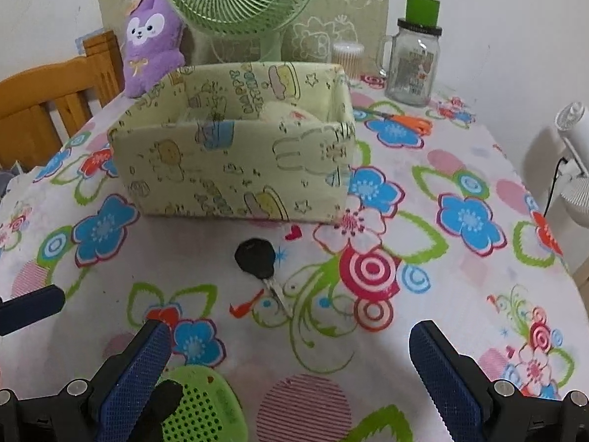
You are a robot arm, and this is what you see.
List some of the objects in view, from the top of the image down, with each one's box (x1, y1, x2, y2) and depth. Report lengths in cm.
1. glass jar: [376, 18, 442, 107]; 39.6 cm
2. cotton swab container: [330, 41, 365, 80]; 44.1 cm
3. yellow fabric storage box: [108, 63, 356, 222]; 20.1 cm

